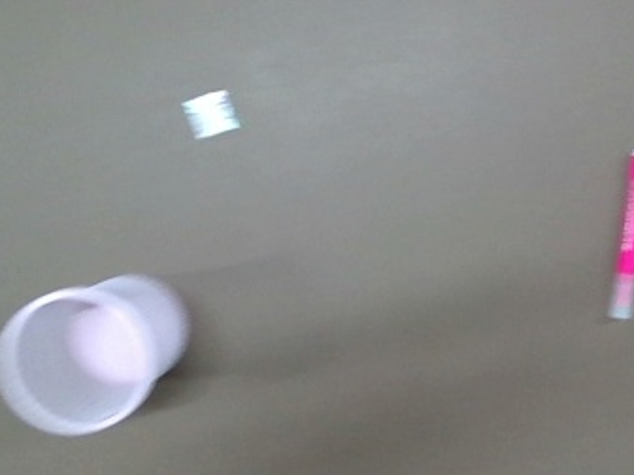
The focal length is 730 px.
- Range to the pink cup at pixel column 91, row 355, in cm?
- Around 55.6 cm.
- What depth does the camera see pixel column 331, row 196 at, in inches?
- Estimated at 21.5 in.
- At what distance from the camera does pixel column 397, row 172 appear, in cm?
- About 54.0 cm.
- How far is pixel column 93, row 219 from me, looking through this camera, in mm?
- Depth: 558 mm.
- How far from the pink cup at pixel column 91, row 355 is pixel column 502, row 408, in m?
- Best guess: 0.308 m.
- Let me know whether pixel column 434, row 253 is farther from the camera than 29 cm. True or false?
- true
